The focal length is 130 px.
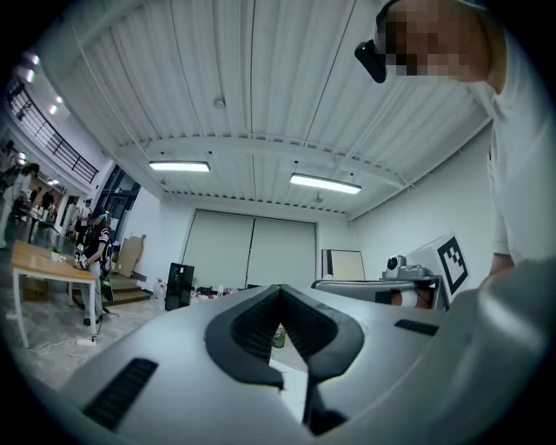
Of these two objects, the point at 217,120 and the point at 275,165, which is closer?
the point at 217,120

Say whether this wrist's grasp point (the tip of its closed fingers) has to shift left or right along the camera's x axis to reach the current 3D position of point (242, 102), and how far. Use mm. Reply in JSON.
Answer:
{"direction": "left", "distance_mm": 439}

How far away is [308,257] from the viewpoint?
3675 mm

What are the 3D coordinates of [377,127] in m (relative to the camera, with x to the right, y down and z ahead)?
(1.315, -1.267, 1.272)

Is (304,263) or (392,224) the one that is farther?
(304,263)

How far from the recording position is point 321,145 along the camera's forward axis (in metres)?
1.74

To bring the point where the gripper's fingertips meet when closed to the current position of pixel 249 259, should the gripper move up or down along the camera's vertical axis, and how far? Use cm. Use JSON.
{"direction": "down", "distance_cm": 98.0}

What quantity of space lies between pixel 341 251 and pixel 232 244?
3.02m

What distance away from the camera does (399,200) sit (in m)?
2.25

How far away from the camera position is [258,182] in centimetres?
279.4

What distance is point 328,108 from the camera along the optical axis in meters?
1.20

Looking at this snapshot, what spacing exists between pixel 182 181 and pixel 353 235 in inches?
200.88

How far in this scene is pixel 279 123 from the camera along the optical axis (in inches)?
58.44

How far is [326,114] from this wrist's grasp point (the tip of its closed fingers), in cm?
189.1

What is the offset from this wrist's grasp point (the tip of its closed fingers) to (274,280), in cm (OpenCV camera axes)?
(-11.5, 154.4, 329.5)

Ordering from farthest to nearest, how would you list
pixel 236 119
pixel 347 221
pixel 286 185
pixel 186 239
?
pixel 347 221 > pixel 186 239 > pixel 286 185 > pixel 236 119

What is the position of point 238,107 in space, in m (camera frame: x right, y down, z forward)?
(-0.499, -1.419, 1.273)

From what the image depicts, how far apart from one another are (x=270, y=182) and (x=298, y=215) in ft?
4.71

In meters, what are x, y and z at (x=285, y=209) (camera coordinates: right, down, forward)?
(0.189, -0.355, 3.793)

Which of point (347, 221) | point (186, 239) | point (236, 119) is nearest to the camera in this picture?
point (236, 119)

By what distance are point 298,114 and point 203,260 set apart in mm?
3842

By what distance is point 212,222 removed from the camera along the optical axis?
363.3cm

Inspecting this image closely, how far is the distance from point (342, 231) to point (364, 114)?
10.643 feet

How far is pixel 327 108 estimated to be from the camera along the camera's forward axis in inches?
47.38

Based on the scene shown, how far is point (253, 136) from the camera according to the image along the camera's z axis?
1684 millimetres

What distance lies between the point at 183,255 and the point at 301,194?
363.9 cm

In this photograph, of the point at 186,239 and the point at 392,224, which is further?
the point at 186,239
